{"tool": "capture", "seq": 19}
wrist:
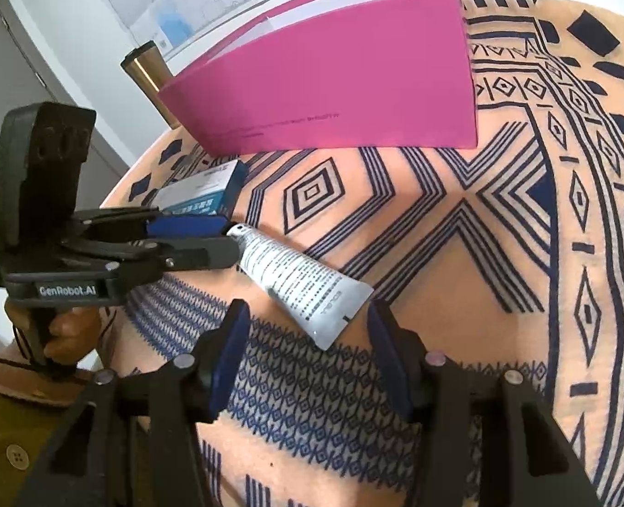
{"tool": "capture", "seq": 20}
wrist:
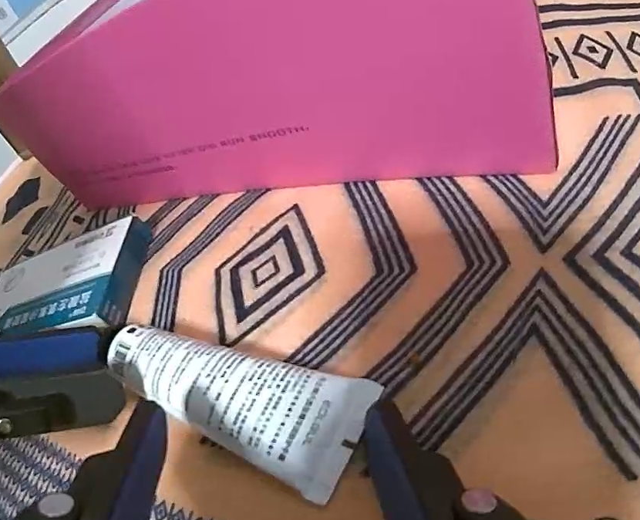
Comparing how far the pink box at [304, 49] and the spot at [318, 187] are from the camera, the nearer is the pink box at [304, 49].
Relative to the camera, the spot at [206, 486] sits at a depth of 5 inches.
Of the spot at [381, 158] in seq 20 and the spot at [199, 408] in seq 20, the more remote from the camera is the spot at [381, 158] in seq 20.
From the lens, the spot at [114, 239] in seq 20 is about 8 inches away.
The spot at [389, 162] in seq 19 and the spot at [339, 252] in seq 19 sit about 3 inches from each other.
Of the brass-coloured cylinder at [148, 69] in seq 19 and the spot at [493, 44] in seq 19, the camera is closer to the spot at [493, 44] in seq 19.
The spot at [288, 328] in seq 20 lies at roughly 6 inches from the camera.
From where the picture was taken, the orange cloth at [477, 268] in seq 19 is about 5 inches away.
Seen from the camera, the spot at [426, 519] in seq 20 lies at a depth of 3 inches.
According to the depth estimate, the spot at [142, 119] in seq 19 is 34 inches from the camera.
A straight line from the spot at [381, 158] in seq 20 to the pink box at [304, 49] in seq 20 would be 2 inches long.
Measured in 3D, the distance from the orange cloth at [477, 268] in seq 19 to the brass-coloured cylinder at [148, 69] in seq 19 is 23 inches.
